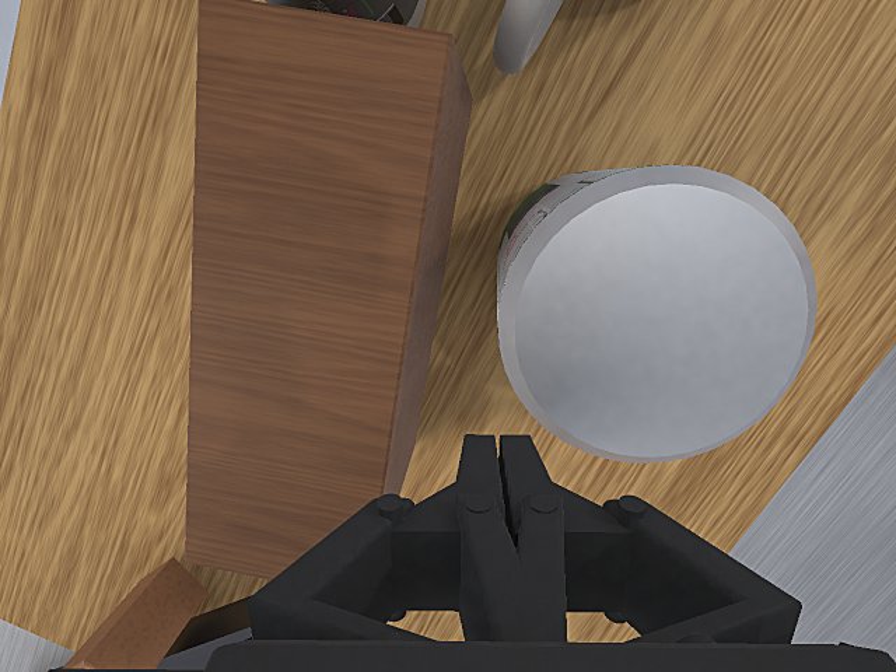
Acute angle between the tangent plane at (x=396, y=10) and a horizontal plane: 90°
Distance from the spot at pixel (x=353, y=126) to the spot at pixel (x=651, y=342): 9 cm
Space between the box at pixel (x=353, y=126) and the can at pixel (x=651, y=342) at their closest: 2 cm
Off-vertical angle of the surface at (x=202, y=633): 0°
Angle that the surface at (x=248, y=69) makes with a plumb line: 90°
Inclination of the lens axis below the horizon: 73°
